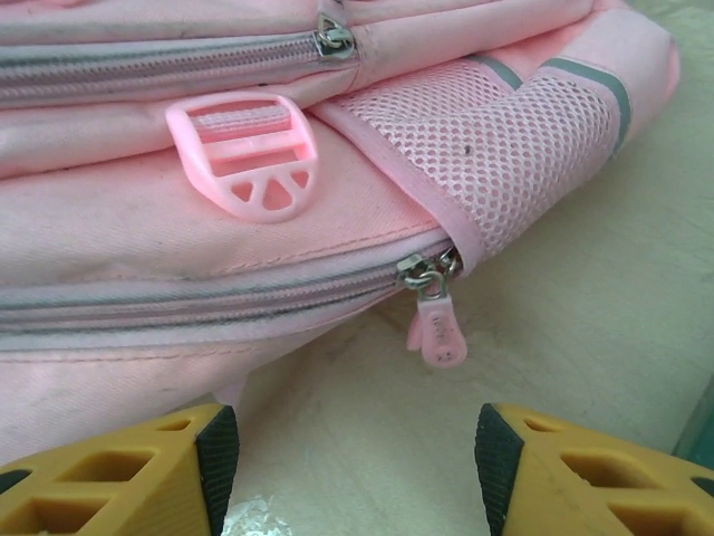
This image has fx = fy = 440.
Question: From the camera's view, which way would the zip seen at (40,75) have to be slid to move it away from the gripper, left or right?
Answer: left

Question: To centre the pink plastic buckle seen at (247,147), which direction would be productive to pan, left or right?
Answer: left

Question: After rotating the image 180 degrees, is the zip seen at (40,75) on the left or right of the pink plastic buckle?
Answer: right

